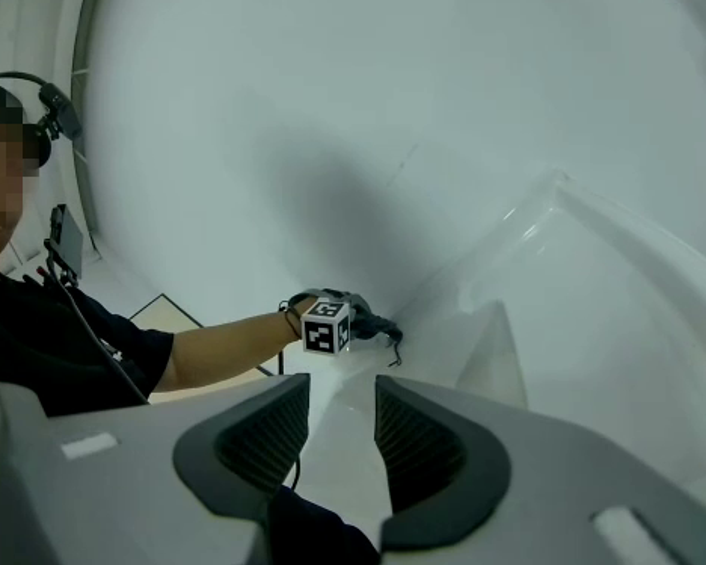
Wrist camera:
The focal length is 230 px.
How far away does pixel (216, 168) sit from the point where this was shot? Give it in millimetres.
535mm or so.
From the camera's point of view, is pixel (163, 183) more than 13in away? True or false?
True.
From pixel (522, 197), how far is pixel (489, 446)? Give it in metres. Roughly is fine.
Best guess: 0.44m.
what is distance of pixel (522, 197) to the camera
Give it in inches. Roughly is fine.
That's 13in.
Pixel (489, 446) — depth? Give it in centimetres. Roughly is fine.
I'd say 5cm.
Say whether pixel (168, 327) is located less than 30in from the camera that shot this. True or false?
False.
